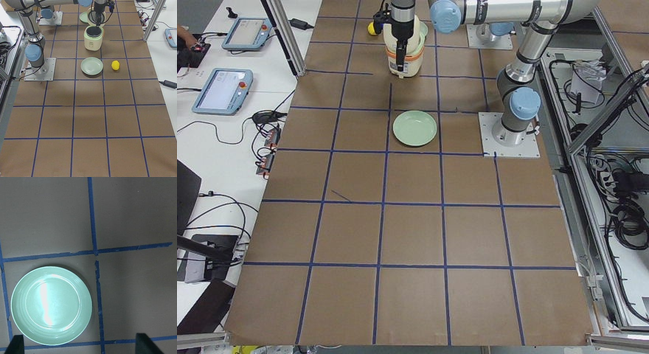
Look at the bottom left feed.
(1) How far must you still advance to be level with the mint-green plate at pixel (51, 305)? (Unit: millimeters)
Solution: 316 millimeters in the pointing direction.
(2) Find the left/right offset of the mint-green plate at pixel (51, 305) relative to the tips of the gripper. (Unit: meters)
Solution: Best guess: 0.046 meters left.
